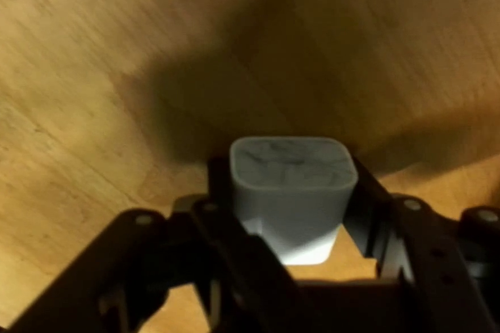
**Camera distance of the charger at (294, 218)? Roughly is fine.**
About 6 in.

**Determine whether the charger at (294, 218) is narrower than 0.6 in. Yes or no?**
no

